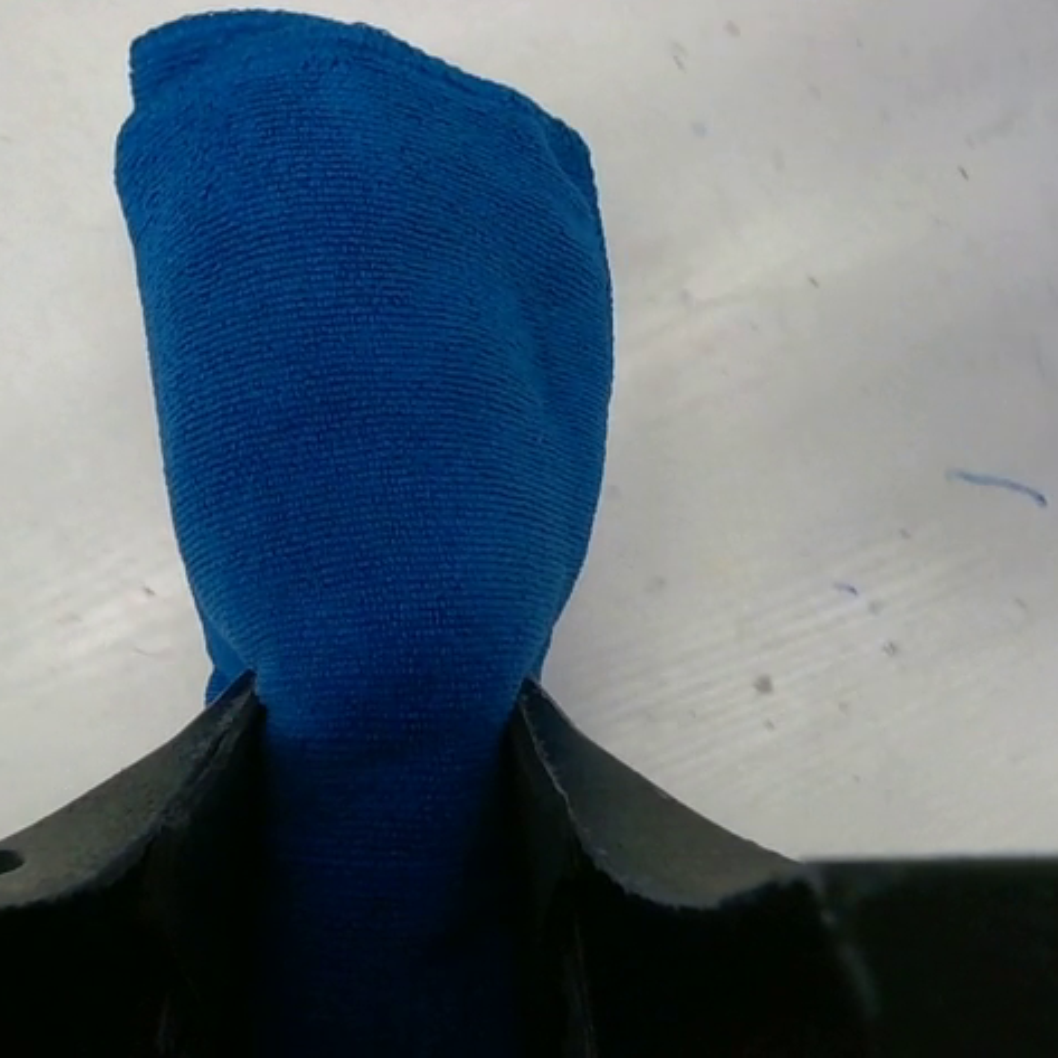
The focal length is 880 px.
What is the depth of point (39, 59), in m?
0.234
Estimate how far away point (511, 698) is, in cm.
11.7
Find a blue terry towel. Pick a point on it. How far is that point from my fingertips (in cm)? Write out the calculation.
Where the fingertips would meet: pixel (393, 672), depth ≈ 14.8 cm
Blue terry towel: pixel (365, 224), depth ≈ 11.0 cm
Forward = object depth − fingertip depth = 11.0 − 14.8 = -3.8 cm
Right of the fingertips ≈ -0.1 cm
Down from the fingertips ≈ -6.3 cm
Distance = √(forward² + right² + down²) = √((-3.8)² + (-0.1)² + (-6.3)²) = 7.4 cm
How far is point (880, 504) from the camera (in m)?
0.214
